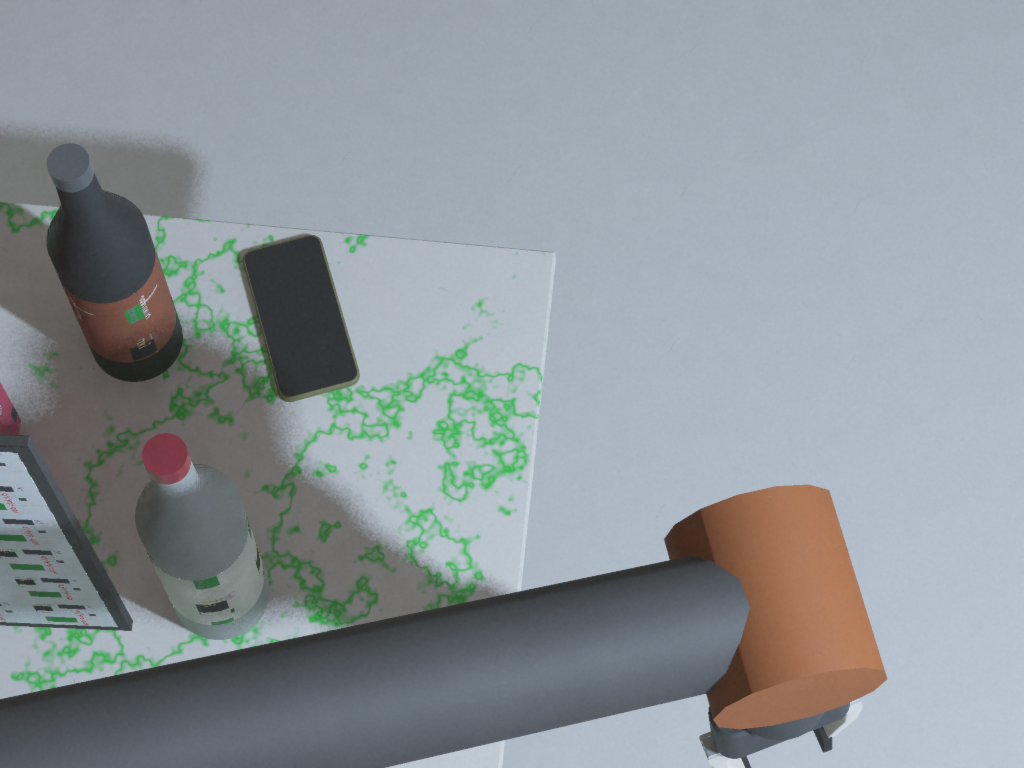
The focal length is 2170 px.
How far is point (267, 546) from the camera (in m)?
1.719
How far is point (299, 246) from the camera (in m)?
1.815
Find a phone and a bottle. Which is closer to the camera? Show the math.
Phone: at (300, 318), depth ≈ 178.8 cm
Bottle: at (110, 272), depth ≈ 160.0 cm
Depths: 160.0 < 178.8
Closer: bottle
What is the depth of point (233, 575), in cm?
157.4
